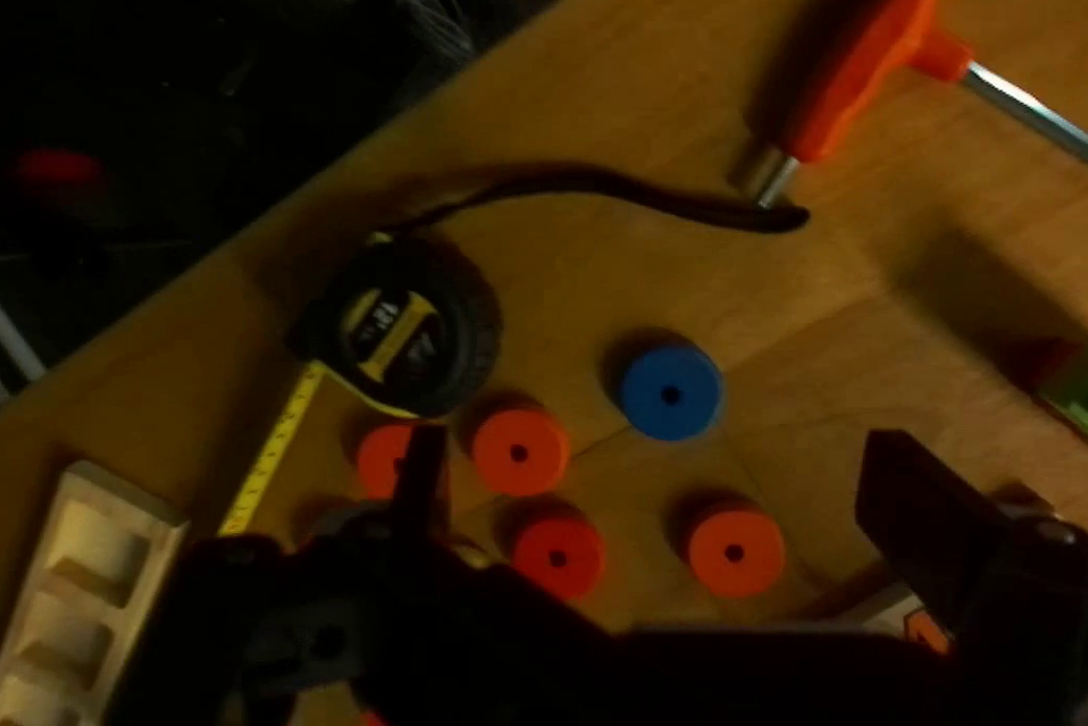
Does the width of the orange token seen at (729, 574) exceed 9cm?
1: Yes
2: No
2: No
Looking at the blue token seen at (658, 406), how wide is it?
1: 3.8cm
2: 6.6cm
1: 3.8cm
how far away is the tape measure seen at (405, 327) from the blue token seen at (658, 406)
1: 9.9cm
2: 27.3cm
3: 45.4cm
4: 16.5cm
1: 9.9cm
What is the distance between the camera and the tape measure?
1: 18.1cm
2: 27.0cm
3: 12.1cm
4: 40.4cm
2: 27.0cm
